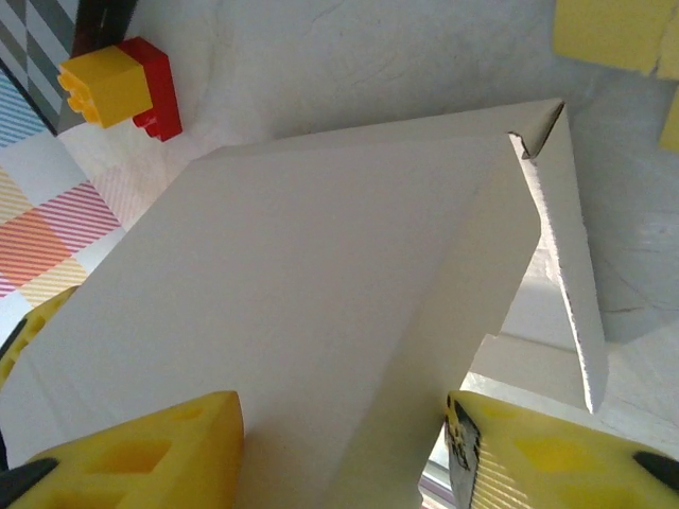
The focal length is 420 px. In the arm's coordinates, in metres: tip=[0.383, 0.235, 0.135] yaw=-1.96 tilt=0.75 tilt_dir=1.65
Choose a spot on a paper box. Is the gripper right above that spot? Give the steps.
Paper box: pixel (329, 275)
Where the gripper would land: (341, 413)
Offset right in the image ≈ -0.025 m
Offset up in the image ≈ 0.006 m
Image right, in the arm's axes = (cos(yaw), sin(yaw)) = (cos(-1.96), sin(-1.96)) = (-0.379, -0.925)
Image up, in the arm's axes = (-sin(yaw), cos(yaw)) = (0.925, -0.379)
Move = offset right × image right + offset up × image up = -0.025 × (-0.379, -0.925) + 0.006 × (0.925, -0.379) = (0.015, 0.021) m
Goal = tip + move = (0.383, 0.235) + (0.015, 0.021) = (0.398, 0.256) m
Length of the move = √(0.015² + 0.021²) = 0.026 m
Lined up (within 0.02 m)? 0.026 ≥ 0.02, so no
